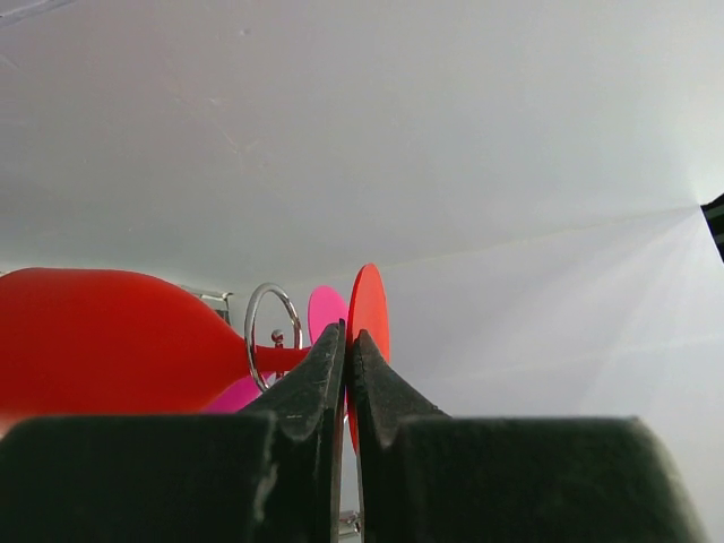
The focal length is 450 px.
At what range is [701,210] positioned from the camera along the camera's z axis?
0.841 meters

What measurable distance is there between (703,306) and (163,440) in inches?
39.64

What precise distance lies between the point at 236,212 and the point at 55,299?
0.275 m

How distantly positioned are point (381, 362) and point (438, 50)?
23.0 centimetres

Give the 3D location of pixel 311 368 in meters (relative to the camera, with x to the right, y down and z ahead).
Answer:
(-0.010, 0.022, 0.103)

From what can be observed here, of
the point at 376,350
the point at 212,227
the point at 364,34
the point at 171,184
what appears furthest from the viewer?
the point at 212,227

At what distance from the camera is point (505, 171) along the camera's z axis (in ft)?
1.620

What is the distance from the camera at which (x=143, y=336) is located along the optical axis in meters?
0.172

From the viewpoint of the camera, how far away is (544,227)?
2.702 ft

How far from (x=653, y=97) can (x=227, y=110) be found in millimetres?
363

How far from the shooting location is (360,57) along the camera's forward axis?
0.259m

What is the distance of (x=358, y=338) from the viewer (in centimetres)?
12.9

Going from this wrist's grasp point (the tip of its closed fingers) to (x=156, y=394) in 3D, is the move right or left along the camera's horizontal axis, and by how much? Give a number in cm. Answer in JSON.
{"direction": "left", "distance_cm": 7.3}

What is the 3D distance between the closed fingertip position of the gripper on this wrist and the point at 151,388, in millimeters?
82

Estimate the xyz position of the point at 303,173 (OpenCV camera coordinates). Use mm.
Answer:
(-44, -89, 390)

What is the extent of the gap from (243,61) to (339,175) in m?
0.180

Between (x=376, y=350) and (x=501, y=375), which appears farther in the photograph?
(x=501, y=375)

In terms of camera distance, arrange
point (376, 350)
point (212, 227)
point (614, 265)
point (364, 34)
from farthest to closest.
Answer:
point (614, 265)
point (212, 227)
point (364, 34)
point (376, 350)

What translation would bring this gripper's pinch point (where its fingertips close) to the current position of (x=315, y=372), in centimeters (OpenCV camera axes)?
(-0.7, 0.3, -5.0)

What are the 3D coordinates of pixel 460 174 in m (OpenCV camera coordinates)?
(0.116, -0.108, 0.479)

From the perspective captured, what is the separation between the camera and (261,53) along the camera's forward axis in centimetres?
23.8

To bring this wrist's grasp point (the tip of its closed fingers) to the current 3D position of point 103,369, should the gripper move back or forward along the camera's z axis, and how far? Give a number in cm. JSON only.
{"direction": "forward", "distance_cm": 1.9}

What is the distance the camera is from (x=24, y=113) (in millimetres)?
240

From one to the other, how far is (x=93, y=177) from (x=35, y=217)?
86 millimetres

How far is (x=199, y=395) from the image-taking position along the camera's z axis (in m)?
0.170

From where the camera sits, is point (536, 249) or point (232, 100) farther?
point (536, 249)

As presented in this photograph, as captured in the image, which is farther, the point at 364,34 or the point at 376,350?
the point at 364,34
